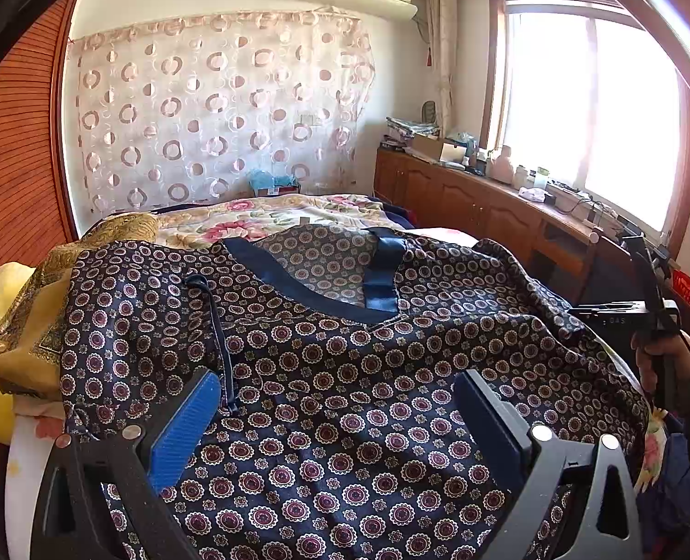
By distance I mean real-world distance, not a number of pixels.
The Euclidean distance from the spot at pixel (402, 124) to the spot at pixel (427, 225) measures 78 centimeters.
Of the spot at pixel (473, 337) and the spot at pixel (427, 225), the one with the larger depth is the spot at pixel (427, 225).
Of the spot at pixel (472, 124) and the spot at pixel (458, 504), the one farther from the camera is the spot at pixel (472, 124).
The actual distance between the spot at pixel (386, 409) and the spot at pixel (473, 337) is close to 11 centimeters.
